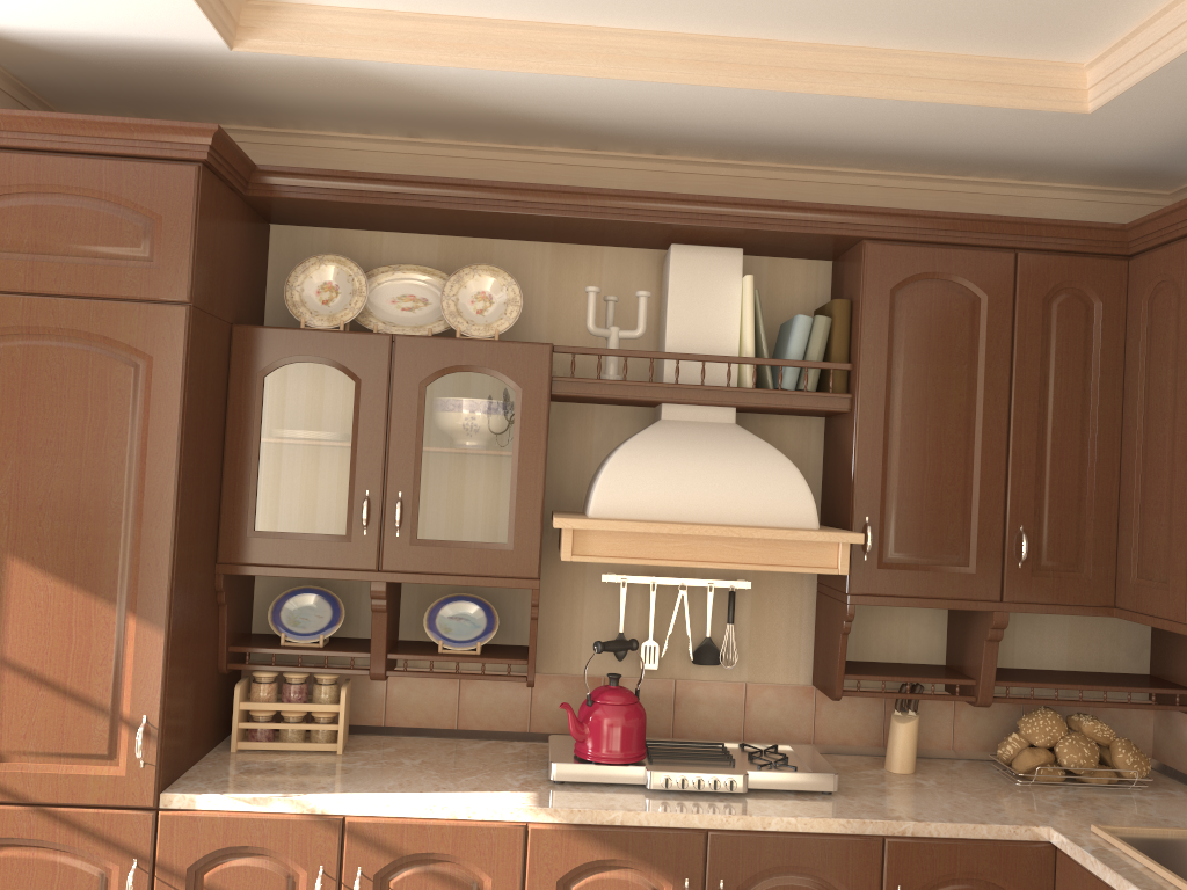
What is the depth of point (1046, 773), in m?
2.734
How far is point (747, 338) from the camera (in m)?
2.805
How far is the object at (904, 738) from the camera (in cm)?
280.8
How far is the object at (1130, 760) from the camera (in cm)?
273.1
